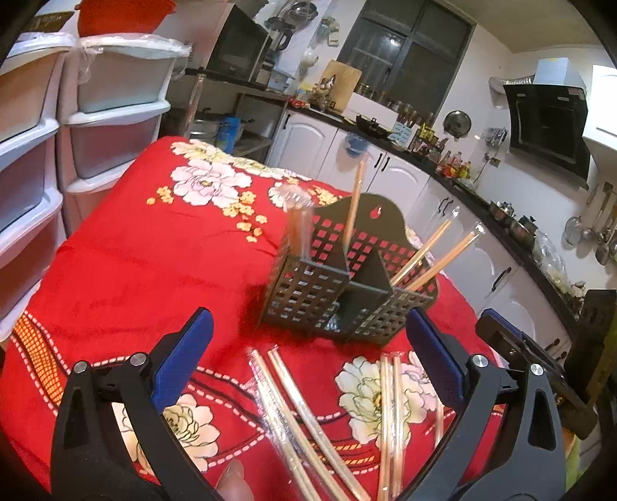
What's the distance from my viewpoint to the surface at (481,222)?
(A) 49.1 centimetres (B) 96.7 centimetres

(B)

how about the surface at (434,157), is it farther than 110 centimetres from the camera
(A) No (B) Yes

(B)

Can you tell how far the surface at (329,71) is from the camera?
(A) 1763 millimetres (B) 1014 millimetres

(A)

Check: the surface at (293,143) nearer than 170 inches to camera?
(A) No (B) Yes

(B)

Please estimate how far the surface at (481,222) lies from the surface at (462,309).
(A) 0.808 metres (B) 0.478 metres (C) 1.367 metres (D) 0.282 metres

(A)

